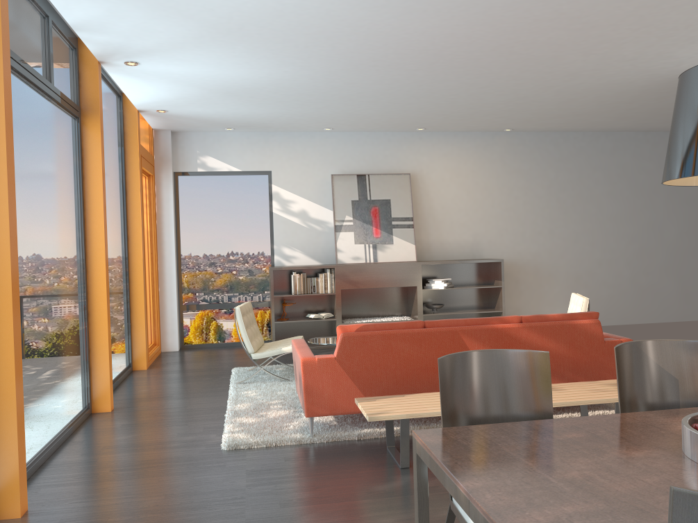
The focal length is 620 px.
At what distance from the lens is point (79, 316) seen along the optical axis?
5338mm

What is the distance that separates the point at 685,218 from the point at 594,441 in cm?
941

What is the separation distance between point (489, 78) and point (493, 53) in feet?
2.87

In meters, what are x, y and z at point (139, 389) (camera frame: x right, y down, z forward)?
(-2.17, 1.33, 6.42)

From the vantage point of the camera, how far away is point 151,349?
26.9 feet

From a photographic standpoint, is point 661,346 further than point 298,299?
No

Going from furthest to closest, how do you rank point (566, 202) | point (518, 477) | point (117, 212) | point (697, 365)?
point (566, 202), point (117, 212), point (697, 365), point (518, 477)

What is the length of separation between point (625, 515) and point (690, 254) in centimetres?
1000

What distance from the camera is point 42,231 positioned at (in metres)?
4.45

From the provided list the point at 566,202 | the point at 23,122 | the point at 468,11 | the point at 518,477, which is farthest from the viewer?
the point at 566,202

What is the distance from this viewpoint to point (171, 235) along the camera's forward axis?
876 cm

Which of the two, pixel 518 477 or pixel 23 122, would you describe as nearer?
pixel 518 477

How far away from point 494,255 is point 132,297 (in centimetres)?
541

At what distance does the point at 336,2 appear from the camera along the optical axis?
432 centimetres

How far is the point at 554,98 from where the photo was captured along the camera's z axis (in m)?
7.46

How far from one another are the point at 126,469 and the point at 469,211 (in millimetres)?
6809

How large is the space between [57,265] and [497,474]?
13.2 ft

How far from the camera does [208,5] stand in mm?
4317

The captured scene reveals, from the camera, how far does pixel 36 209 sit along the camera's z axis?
4335 mm

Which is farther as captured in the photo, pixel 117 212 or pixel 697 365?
pixel 117 212

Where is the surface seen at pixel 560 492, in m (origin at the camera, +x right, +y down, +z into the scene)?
(0.60, 0.65, 1.74)

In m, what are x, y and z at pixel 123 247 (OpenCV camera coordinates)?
(-2.68, -0.17, 7.33)

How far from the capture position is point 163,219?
874cm
